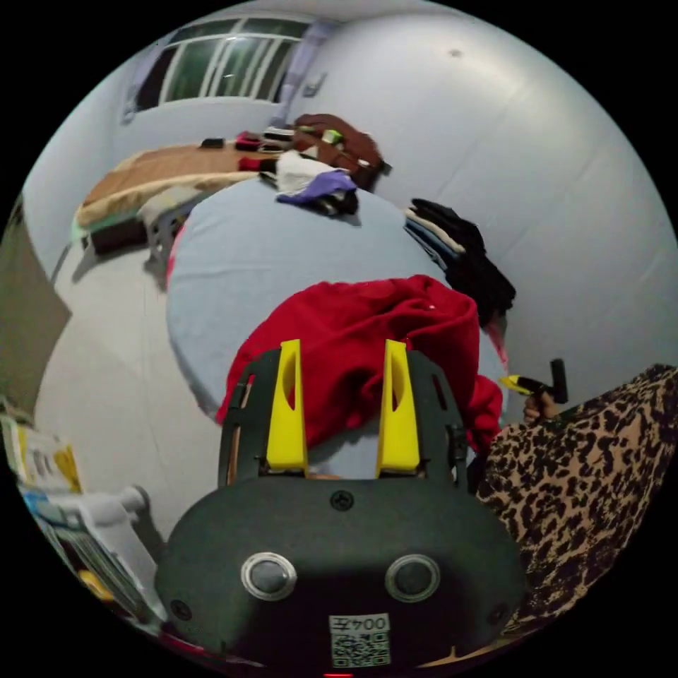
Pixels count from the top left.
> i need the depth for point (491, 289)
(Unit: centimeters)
The depth is 72 cm.
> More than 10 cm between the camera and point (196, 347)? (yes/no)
Yes
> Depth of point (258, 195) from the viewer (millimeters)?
It's about 563 mm away.
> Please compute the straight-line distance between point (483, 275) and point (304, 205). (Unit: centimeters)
That's roughly 79 cm.
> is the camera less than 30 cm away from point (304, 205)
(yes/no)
No
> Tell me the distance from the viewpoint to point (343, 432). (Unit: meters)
Estimated at 0.33 m.
